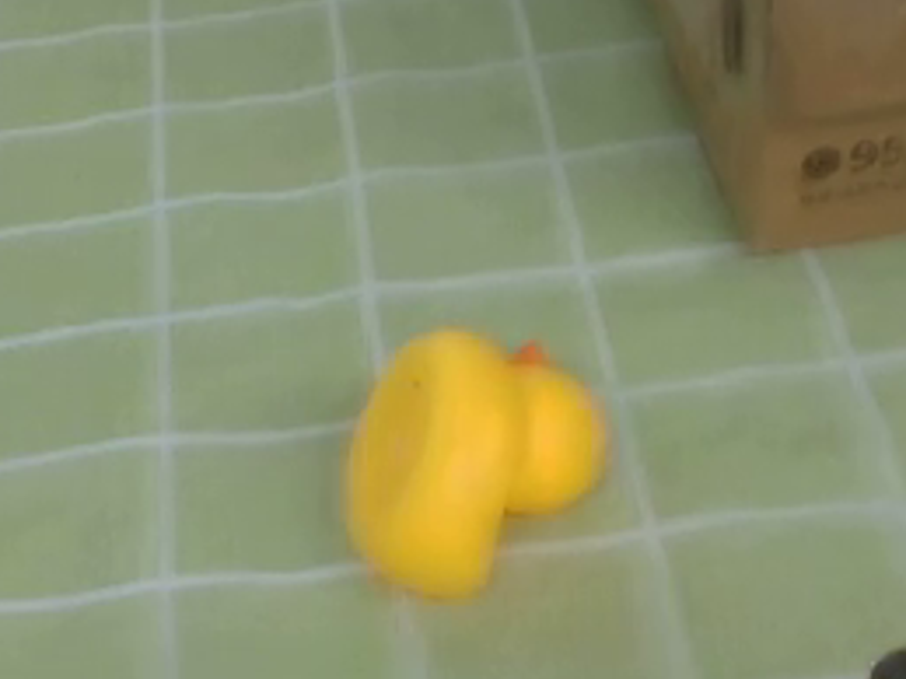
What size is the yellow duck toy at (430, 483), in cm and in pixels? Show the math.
True size ~ 5.3 cm
Opposite edges: (361, 553), (549, 365)
Size in the image = sqrt((549 - 361)**2 + (553 - 365)**2) = 266 px
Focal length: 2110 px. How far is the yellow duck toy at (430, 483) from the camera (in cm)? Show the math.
Depth = focal length * true size / size in the image = 2110 * 5.3 / 266 = 42.0 cm
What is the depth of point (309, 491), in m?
0.435
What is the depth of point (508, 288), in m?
0.473
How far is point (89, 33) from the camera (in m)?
0.581
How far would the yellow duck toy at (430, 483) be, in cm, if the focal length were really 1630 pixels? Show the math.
Depth = focal length * true size / size in the image = 1630 * 5.3 / 266 = 32.5 cm
